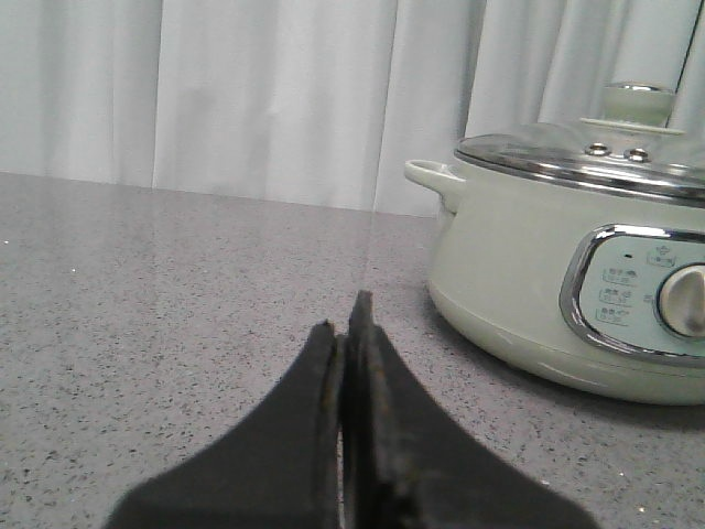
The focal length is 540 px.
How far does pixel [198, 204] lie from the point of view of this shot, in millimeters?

Maybe 711 millimeters.

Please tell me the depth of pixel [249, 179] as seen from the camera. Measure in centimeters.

About 76.9 centimeters from the camera.

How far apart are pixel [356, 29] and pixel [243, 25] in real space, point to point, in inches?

Roughly 5.8 inches in a straight line.

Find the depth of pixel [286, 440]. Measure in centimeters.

About 7.1 centimeters from the camera.

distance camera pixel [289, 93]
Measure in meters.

It's 0.737 meters away.

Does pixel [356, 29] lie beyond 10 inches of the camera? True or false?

True.

